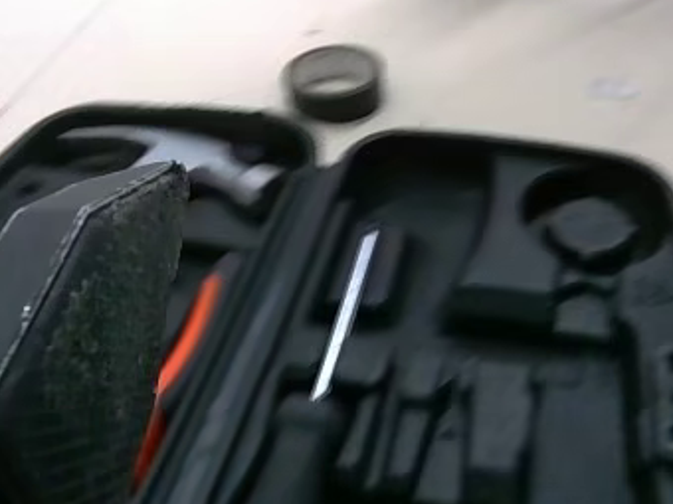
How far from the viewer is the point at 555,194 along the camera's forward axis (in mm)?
314

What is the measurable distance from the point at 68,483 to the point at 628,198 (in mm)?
279

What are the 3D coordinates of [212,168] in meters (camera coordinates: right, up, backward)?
(-0.050, 0.034, -0.328)

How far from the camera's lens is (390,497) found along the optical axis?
0.765 ft

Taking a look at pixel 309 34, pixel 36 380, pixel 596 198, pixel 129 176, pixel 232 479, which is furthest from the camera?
pixel 309 34

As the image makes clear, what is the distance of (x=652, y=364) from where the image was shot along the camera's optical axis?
240 mm

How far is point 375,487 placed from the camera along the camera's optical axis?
234 millimetres

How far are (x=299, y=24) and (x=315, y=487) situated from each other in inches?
12.58

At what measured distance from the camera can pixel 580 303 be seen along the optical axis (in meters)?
0.276

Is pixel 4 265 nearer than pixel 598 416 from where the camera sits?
Yes

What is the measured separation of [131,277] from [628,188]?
0.867ft

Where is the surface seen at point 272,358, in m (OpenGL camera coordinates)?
(-0.020, -0.034, -0.256)

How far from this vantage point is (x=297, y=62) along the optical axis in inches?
15.96

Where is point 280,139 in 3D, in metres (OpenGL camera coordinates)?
(-0.023, 0.048, -0.340)

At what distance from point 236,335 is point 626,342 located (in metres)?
0.130

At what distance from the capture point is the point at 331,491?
23.9 cm

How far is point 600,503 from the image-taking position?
0.766ft

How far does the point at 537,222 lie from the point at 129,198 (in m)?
0.245

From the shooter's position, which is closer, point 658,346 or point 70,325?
point 70,325

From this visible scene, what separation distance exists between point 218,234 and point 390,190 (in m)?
0.074

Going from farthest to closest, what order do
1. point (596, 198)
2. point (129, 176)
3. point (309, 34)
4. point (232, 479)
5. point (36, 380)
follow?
point (309, 34) → point (596, 198) → point (232, 479) → point (129, 176) → point (36, 380)

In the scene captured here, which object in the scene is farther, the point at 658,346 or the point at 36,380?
the point at 658,346

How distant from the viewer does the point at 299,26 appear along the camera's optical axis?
0.474 m
